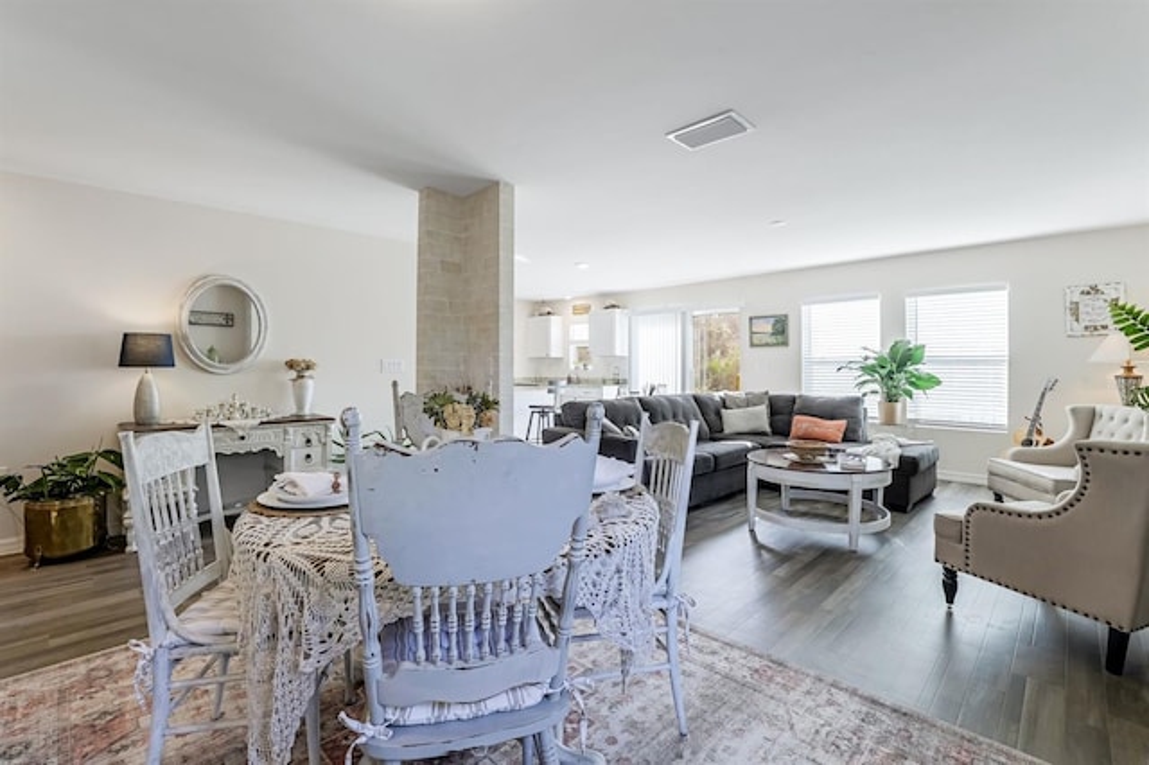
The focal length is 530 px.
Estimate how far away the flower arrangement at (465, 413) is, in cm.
247.3
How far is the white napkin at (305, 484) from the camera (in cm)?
163.0
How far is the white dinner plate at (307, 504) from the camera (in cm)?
151.5
